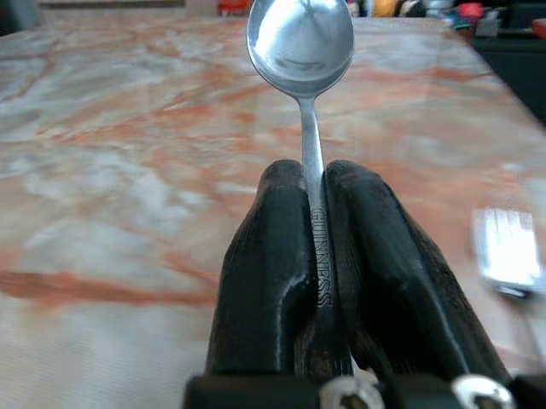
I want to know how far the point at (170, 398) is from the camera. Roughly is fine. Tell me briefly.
The camera sees the point at (170, 398) at a depth of 13 cm.

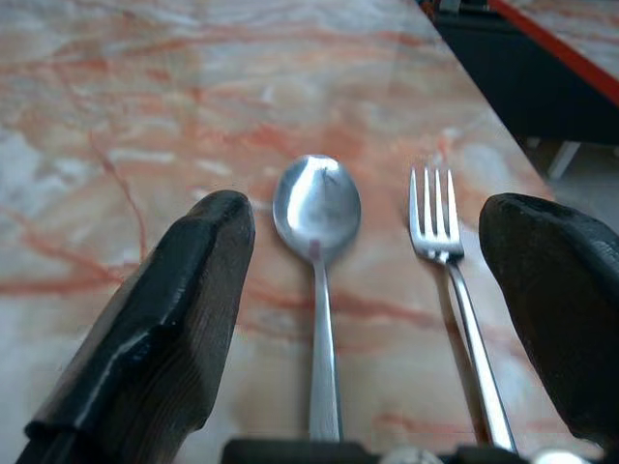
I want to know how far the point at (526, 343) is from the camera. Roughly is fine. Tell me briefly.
The camera sees the point at (526, 343) at a depth of 8 cm.

